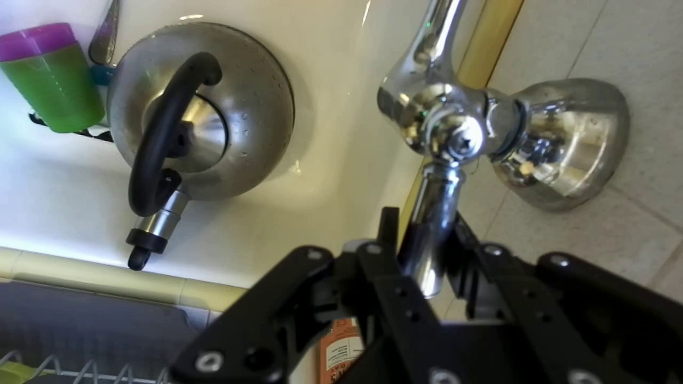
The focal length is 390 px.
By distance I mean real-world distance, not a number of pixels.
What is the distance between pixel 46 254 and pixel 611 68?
47.5cm

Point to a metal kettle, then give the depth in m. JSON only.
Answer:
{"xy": [208, 111], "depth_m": 0.345}

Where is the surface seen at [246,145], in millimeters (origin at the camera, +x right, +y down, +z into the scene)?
(-96, -47, 380)

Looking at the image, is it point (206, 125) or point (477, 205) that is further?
point (206, 125)

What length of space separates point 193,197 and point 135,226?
6.0 centimetres

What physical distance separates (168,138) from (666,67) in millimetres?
276

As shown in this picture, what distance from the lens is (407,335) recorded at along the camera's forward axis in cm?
8.2

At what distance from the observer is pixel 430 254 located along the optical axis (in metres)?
0.140

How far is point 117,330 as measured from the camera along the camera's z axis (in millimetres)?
357

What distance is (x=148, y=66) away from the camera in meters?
0.362

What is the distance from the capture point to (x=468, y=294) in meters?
0.124

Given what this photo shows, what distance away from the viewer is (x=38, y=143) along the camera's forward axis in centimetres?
47.2

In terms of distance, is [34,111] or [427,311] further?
[34,111]

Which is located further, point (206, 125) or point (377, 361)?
point (206, 125)

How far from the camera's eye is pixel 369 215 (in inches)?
16.10

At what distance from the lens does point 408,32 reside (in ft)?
1.383

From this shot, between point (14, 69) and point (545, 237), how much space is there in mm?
484

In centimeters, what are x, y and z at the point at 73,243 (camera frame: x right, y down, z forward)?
(-26.8, 4.9, 38.7)
